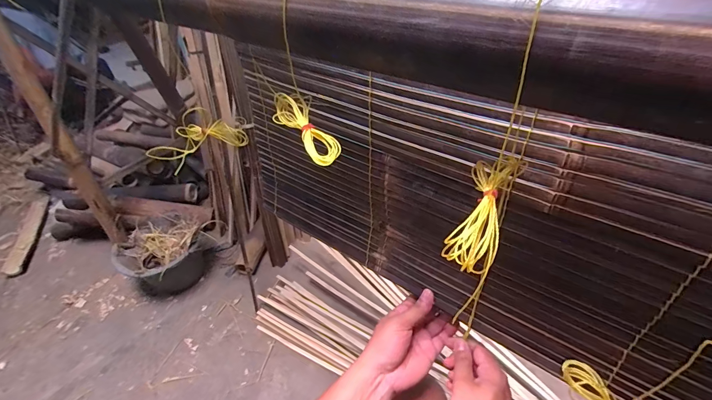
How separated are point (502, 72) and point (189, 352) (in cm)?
107.3

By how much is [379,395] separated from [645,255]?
0.315 m

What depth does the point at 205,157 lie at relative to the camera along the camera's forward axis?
44.38 inches

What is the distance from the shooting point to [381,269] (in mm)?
506

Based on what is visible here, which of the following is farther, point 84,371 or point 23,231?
point 23,231

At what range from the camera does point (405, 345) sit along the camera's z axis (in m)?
0.436

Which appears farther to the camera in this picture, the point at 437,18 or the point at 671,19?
the point at 437,18

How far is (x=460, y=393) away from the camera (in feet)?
1.296

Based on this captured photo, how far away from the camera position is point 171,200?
4.450 ft

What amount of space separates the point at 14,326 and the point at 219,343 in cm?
62.9

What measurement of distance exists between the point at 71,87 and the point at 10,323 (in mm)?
729

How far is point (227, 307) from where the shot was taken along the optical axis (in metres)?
1.063

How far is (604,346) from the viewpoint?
35.4 cm

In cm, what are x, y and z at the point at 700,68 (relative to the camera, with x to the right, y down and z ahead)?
(13.8, -5.2, 13.7)

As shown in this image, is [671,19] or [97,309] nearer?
[671,19]

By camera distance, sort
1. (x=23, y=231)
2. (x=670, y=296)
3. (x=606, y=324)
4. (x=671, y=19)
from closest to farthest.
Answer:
(x=671, y=19), (x=670, y=296), (x=606, y=324), (x=23, y=231)

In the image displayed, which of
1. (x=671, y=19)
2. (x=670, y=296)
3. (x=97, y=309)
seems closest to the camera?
(x=671, y=19)

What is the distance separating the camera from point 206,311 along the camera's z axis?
105.9cm

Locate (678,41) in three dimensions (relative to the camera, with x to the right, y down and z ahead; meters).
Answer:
(0.129, -0.064, 0.138)

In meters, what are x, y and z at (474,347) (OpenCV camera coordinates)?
(0.155, 0.192, 0.447)

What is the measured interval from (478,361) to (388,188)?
0.246 m

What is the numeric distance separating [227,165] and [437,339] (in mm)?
951

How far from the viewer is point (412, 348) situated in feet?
1.502
